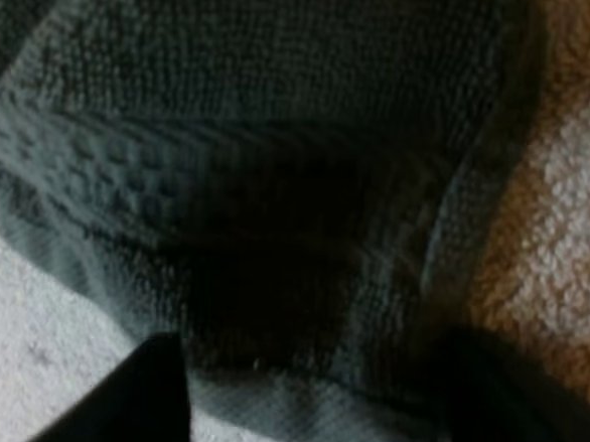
From the lens, the spot at (72, 349) is about 17.8 cm away.
The camera sees the spot at (312, 128) at a depth of 11.4 cm.
In camera coordinates, the spot at (481, 223) has a depth of 11.0 cm.
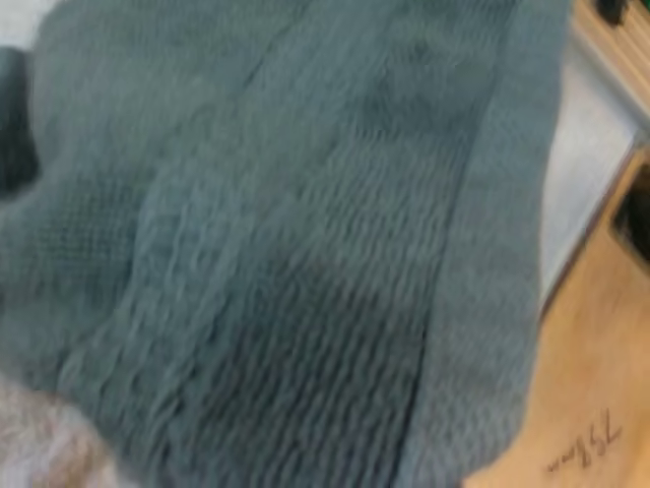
From the lens, the spot at (560, 310) is about 36.5 cm away.
The camera sees the spot at (547, 301) at a depth of 36.2 cm.
In camera coordinates, the spot at (616, 60) has a depth of 41.8 cm.
